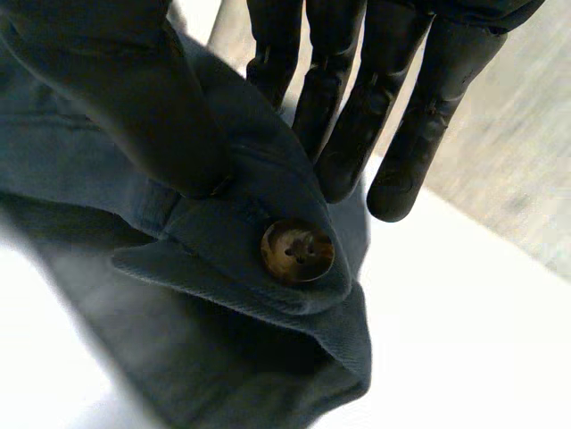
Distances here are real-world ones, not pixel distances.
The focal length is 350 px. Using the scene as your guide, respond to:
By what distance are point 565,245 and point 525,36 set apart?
13.12 inches

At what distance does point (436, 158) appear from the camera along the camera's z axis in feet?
2.10

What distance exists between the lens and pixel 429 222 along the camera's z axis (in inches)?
18.58

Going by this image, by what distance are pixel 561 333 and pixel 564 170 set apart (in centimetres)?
29.5

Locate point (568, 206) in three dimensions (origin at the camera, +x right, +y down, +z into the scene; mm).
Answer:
(445, -9, 541)

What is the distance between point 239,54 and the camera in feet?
2.81

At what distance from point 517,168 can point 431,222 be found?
0.22 meters

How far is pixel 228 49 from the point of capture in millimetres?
872

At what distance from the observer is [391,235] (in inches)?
14.65

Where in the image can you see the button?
(298,252)

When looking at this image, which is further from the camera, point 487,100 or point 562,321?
point 487,100

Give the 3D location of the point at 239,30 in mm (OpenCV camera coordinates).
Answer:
(-104, -437, 846)

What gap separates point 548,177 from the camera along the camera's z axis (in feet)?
1.80

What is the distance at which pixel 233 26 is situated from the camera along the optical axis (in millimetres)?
855

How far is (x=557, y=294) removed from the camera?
1.552 feet

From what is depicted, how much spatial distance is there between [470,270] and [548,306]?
0.385ft

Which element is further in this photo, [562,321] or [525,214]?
[525,214]
